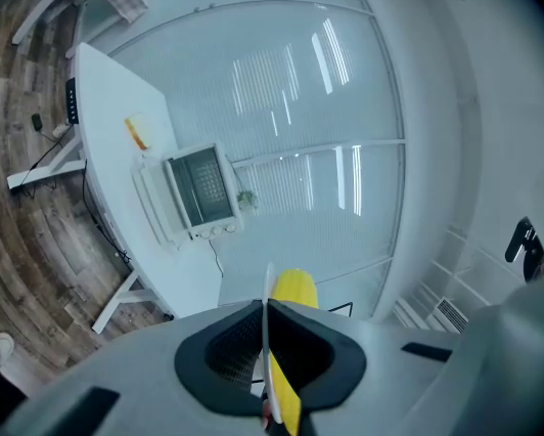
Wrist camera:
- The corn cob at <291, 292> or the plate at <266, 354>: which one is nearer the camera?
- the plate
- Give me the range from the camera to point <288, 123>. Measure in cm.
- roughly 84.4 cm
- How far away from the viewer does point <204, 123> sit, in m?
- roughly 0.756 m
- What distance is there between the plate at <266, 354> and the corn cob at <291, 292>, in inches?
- roughly 2.3 in
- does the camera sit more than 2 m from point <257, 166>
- nope
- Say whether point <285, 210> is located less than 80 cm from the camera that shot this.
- nope
